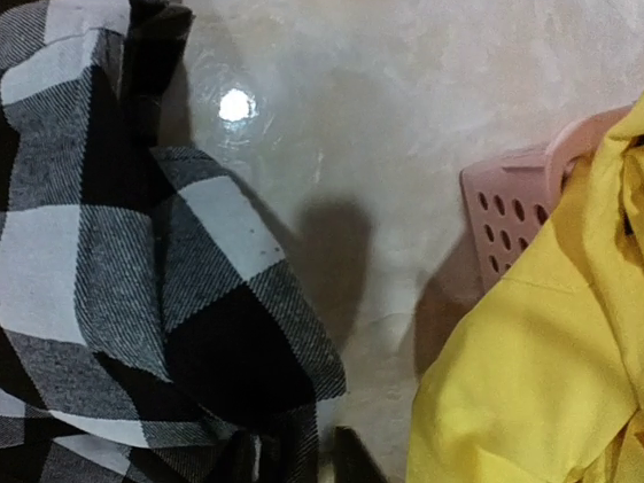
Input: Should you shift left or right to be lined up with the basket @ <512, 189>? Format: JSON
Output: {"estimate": "right"}
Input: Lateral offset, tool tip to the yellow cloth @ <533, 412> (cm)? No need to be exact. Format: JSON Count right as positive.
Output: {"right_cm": 7}
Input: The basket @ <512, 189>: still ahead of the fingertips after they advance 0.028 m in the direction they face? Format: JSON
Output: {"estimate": true}
